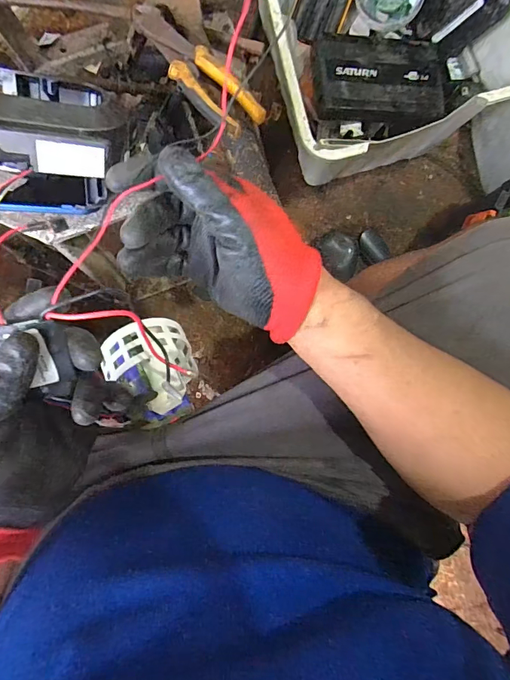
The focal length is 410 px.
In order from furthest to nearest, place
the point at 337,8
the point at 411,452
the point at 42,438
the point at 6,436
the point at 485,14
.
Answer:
1. the point at 337,8
2. the point at 485,14
3. the point at 411,452
4. the point at 42,438
5. the point at 6,436

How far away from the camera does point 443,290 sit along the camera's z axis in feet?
1.164

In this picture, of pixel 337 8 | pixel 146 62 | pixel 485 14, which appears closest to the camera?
pixel 146 62

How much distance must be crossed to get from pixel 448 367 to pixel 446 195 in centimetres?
61.0

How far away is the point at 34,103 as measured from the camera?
0.329 metres

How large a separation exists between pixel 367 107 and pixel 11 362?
545 mm

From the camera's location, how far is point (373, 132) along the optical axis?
0.640 metres

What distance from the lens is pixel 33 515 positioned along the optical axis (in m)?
0.282

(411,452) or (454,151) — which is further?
(454,151)

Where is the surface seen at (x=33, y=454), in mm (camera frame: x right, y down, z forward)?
(-142, 73, 271)

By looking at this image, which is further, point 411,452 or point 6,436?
point 411,452

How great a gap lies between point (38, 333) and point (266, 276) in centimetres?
14.8

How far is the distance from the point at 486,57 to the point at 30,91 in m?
0.606

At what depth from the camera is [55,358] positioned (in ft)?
0.886

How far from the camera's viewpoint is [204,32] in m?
0.422

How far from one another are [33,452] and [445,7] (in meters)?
0.709

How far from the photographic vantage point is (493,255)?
344 millimetres

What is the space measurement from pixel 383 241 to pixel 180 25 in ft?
1.696

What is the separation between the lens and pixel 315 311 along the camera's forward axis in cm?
28.2

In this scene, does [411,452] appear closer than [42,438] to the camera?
No

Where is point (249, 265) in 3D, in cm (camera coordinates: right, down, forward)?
(-0.4, -4.7, 25.9)

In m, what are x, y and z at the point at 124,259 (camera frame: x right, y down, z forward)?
(-0.089, -0.056, 0.281)

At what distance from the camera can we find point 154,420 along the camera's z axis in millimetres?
397
